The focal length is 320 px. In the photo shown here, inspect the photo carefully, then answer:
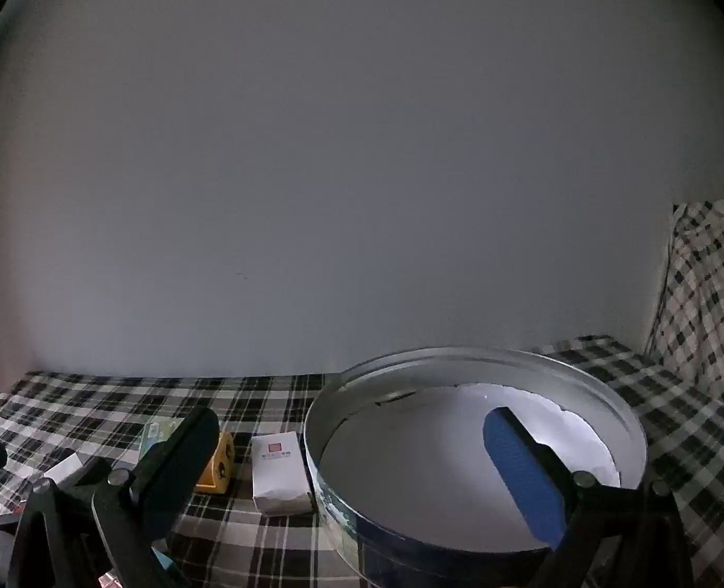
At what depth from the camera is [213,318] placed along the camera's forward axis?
39.6cm

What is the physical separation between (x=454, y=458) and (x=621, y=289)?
1.633 ft

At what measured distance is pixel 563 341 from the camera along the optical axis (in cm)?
46.5

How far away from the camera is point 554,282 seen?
0.439 meters

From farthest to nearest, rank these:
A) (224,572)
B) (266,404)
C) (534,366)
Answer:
(266,404) → (534,366) → (224,572)

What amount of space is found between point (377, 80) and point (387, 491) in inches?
17.23

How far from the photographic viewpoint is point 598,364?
38.7 cm

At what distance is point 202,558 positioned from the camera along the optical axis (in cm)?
14.2

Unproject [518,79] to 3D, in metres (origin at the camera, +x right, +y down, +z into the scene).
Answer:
(0.232, -0.320, 0.356)

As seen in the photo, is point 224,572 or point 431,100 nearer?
point 224,572

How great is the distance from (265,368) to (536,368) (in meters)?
0.341

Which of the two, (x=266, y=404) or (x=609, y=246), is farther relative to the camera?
(x=609, y=246)

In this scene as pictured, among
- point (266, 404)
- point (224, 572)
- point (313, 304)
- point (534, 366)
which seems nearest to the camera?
point (224, 572)

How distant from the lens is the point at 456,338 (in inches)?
17.18

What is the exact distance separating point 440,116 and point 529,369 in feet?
1.055

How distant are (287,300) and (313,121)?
22.9 centimetres

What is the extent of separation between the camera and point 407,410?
30.9cm

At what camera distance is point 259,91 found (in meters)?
0.332

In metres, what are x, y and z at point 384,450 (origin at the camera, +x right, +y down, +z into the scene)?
(0.020, 0.133, 0.251)

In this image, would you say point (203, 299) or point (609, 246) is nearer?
point (203, 299)

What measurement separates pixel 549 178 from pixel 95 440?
69.0cm

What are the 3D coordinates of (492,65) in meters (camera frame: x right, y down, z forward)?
(0.189, -0.330, 0.347)

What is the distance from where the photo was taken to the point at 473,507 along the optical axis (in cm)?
18.3
